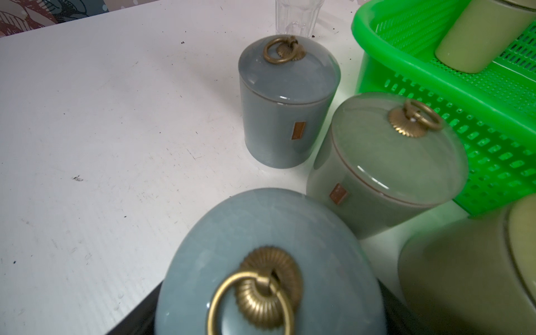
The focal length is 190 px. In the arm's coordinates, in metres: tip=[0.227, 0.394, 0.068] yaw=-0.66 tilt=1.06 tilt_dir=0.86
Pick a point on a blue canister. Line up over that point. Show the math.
Blue canister: at (261, 246)
Spot straight below the gripper: (270, 273)
Error right in the picture ≈ -0.007 m
Error up in the picture ≈ 0.002 m
Picture right, in the arm's axes = (cos(yaw), sin(yaw)) = (cos(-0.66), sin(-0.66)) = (0.790, -0.613)
Picture up, in the arm's axes = (-sin(yaw), cos(yaw)) = (0.613, 0.790)
Move = error right × picture right + error up × picture up = -0.007 × (0.790, -0.613) + 0.002 × (0.613, 0.790) = (-0.004, 0.006) m
Goal = tip + move = (0.227, 0.394) + (-0.004, 0.006) = (0.223, 0.400) m
Distance to move = √((-0.004)² + 0.006²) = 0.007 m
Lined up already (within 0.02 m)? 0.007 < 0.02, so yes
